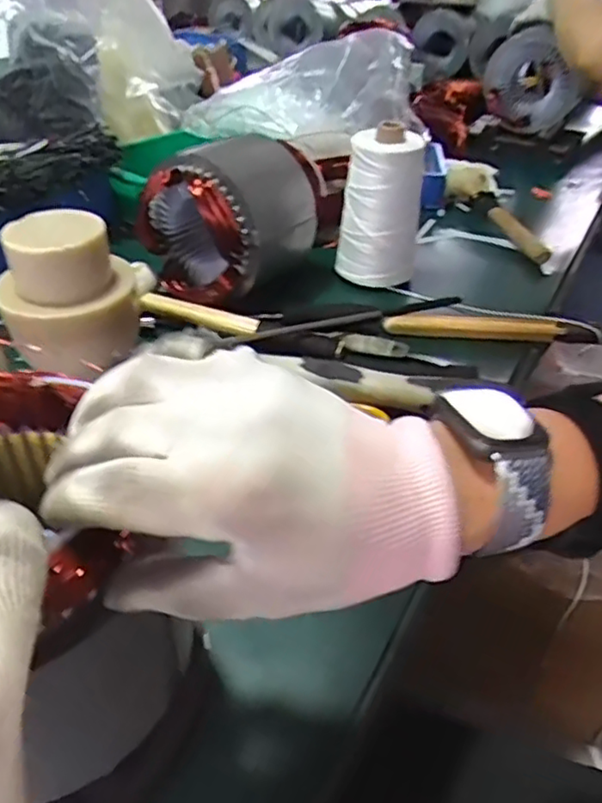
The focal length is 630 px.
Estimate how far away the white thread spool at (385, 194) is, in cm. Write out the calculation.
Opposite edges: (393, 121), (371, 288)
Physical size ≈ 19.0 cm
Size in the image = √((393 - 371)² + (288 - 121)²) = 168 px
Distance from the camera = focal length · physical size / size in the image = 630 · 19.0 / 168 = 71.2 cm
